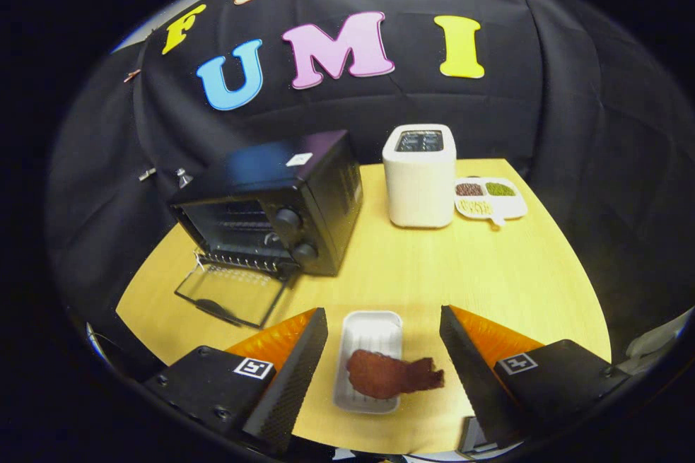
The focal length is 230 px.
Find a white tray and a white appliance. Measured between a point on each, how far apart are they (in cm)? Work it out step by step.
White tray: pixel (370, 331), depth ≈ 23.9 cm
White appliance: pixel (418, 153), depth ≈ 35.2 cm
Difference across the image ≈ 27.9 cm
Depth difference = 35.2 - 23.9 = 11.3 cm
Total distance = √(difference across the image² + depth difference²) = √(27.9² + 11.3²) = 30.1 cm
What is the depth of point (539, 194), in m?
0.816
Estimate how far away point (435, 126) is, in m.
0.460
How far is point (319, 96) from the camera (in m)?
0.665
